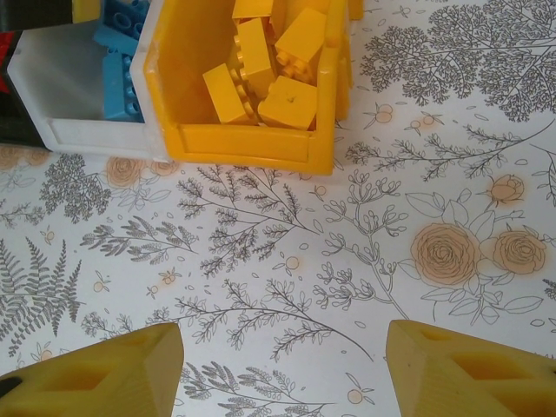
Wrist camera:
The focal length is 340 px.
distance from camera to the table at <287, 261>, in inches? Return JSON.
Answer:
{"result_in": 9.3}
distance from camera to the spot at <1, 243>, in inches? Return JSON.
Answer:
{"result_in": 12.2}
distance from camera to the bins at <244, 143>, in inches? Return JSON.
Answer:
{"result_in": 8.8}
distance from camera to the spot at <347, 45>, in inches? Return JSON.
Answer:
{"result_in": 7.5}
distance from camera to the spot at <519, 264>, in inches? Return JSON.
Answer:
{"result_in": 7.8}
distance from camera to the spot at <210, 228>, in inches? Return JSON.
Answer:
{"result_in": 10.1}
